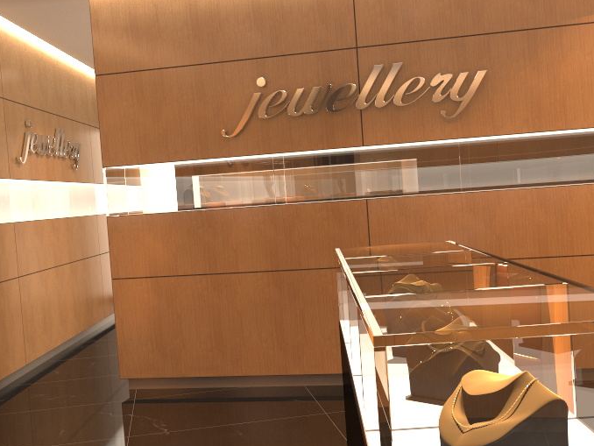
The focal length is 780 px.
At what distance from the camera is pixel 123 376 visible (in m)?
6.42

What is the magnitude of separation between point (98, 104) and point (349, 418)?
3.97 metres

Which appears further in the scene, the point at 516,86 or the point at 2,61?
the point at 2,61

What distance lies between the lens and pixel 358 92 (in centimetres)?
591

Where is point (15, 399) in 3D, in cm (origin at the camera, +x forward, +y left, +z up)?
(638, 231, -145)

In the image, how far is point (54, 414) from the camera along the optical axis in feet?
19.2

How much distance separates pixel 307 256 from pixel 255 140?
0.99 meters

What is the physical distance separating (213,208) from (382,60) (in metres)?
1.75

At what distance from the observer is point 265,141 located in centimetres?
608

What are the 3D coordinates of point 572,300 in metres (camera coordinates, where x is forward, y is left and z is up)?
(1.78, -0.63, -0.18)

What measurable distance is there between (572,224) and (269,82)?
2.51 meters

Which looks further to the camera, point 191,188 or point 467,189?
point 191,188

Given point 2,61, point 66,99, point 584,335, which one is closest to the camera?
point 584,335

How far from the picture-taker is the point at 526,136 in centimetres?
568

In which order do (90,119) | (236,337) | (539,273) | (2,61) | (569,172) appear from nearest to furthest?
(539,273) < (569,172) < (236,337) < (2,61) < (90,119)

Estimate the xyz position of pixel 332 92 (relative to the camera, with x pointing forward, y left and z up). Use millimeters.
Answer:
(5954, -272, 998)

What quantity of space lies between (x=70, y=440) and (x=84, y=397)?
118cm

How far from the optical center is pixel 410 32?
5.82m

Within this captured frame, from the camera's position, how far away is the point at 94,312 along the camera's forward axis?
962 centimetres

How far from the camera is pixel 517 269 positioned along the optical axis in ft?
8.18

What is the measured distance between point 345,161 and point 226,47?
1300 millimetres

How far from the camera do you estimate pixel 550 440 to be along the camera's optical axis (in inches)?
60.1

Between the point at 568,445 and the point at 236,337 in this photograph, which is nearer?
the point at 568,445
